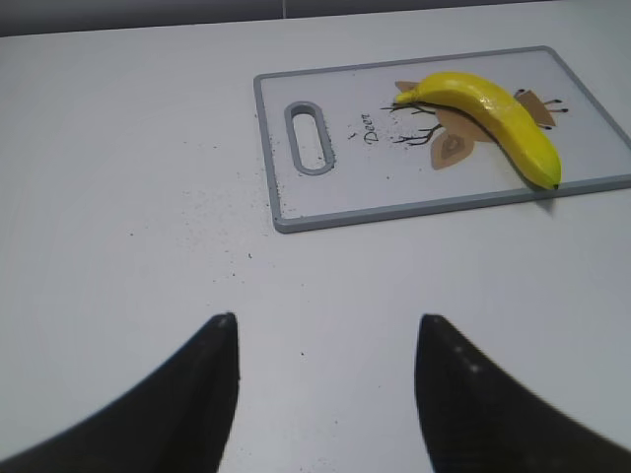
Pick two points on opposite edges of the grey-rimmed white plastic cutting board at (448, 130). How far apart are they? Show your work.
True span ≈ 36.2 cm
Edge pixels: (264, 155), (603, 110)
Span in the image = sqrt((603 - 264)^2 + (155 - 110)^2) = 342 px
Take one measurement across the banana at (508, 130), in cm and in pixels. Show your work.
True span ≈ 16.1 cm
Edge pixels: (423, 80), (559, 160)
Span in the image = sqrt((559 - 423)^2 + (160 - 80)^2) = 158 px
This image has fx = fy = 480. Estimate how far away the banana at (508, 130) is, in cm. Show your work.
Depth = focal length * true span / span in the image = 480 * 16.1 / 158 = 48.9 cm
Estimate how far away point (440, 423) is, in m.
0.100
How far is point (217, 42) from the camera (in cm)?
60.8
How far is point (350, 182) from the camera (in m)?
0.454
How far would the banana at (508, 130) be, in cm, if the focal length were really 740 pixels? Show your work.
Depth = focal length * true span / span in the image = 740 * 16.1 / 158 = 75.4 cm
